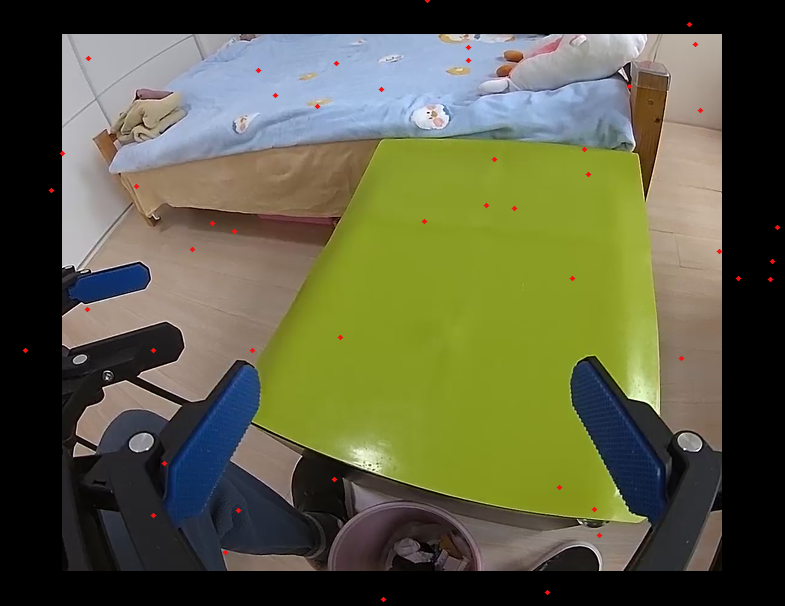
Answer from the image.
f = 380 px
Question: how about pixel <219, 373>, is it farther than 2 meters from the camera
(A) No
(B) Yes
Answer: (A)

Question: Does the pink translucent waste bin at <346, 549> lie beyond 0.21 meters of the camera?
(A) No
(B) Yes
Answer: (B)

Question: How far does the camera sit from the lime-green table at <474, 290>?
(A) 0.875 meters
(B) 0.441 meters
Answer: (B)

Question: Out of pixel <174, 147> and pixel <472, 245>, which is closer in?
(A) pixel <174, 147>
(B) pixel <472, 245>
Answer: (B)

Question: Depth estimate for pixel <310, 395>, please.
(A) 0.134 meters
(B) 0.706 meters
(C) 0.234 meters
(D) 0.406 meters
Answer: (D)

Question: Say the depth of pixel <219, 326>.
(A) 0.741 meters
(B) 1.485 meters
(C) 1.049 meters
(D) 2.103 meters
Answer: (C)

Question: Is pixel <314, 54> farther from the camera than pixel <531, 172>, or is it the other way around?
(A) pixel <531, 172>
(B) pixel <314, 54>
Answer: (B)

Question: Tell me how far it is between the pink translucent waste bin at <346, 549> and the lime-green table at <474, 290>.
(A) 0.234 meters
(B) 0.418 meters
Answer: (B)

